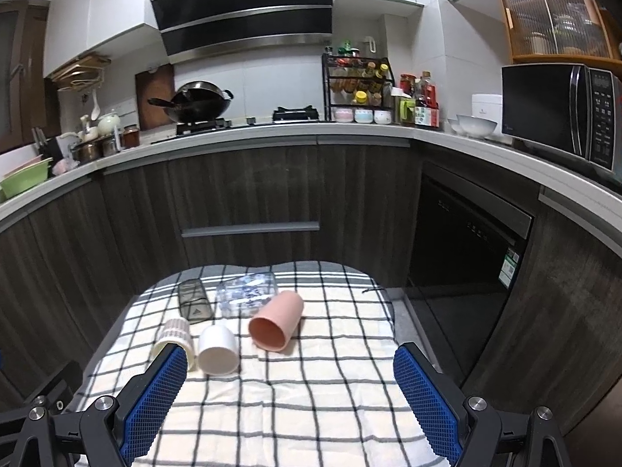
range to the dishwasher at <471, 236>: 62.6 cm
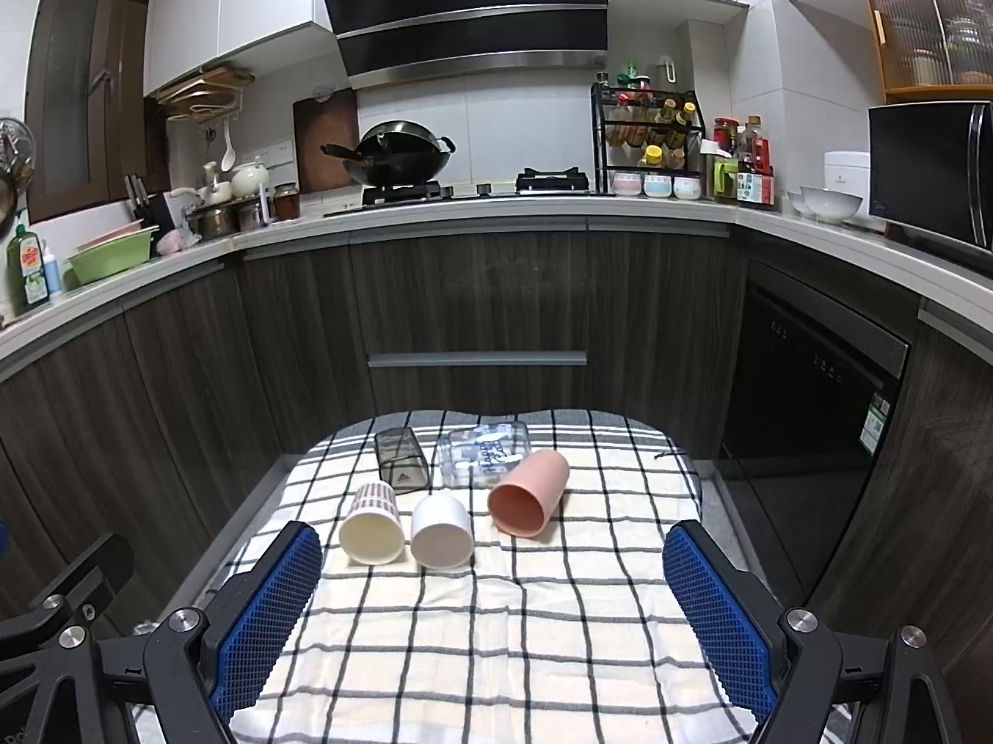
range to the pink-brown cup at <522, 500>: 53.1 cm
